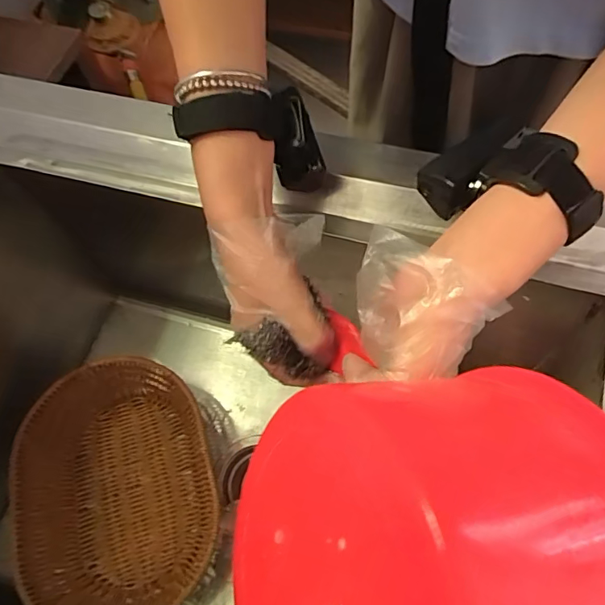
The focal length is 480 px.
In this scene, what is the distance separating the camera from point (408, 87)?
1.543 ft

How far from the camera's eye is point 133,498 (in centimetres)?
55.4

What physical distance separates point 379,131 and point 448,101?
10.2 centimetres

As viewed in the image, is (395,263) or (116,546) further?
(116,546)

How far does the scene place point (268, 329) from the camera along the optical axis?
0.972ft

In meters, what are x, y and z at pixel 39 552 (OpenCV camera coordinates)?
(-0.264, 0.253, 0.492)

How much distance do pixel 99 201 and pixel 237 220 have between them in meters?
0.370

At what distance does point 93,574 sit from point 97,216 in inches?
15.88

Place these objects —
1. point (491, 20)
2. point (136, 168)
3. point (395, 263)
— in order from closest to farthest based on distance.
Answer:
point (395, 263) < point (491, 20) < point (136, 168)

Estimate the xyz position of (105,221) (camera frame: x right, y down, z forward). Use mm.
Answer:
(-239, -97, 617)

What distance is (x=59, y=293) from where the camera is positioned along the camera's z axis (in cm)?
59.5

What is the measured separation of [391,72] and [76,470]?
54.9 cm

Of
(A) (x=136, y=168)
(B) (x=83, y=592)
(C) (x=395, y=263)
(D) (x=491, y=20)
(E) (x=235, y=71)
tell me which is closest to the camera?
(C) (x=395, y=263)

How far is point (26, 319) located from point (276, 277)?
1.330 feet

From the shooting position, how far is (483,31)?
0.373m

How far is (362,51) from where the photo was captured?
492 millimetres

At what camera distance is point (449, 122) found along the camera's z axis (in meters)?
0.473

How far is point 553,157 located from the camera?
0.798ft

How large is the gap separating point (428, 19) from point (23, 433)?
1.846ft

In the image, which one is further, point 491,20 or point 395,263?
point 491,20

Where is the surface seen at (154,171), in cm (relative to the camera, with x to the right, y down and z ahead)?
(-12.7, -11.2, 43.7)

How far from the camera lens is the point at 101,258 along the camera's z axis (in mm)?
628

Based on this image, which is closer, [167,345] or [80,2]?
[167,345]
